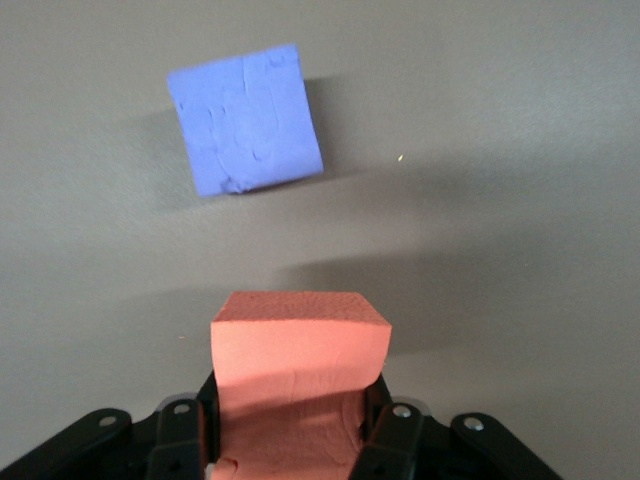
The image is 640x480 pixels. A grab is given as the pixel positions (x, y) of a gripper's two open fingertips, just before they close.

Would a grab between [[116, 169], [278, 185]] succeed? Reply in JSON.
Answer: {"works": false, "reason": "finger_hits_object"}

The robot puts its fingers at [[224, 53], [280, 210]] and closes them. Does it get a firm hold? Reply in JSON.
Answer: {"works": true}

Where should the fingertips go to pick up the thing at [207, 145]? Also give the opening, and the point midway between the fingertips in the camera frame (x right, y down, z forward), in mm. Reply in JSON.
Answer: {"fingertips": [[181, 149], [330, 115]], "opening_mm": 83, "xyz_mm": [-37, -61, 211]}

